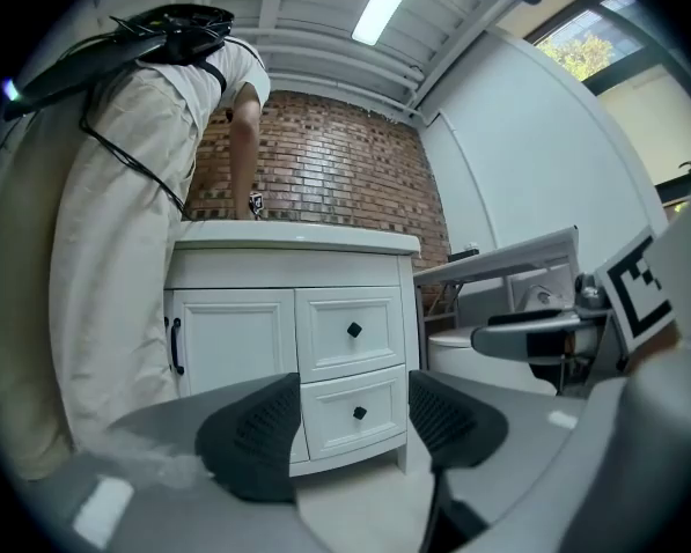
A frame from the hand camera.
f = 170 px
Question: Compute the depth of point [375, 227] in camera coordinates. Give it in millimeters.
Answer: Close to 1045 mm.

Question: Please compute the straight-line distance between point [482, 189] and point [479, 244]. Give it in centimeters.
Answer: I get 38.8 cm.

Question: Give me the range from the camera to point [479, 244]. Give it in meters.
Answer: Maybe 0.993 m.

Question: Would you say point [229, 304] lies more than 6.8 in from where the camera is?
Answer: Yes.

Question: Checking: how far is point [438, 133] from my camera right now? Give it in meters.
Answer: About 1.198 m from the camera.

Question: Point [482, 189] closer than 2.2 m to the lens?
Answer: Yes.

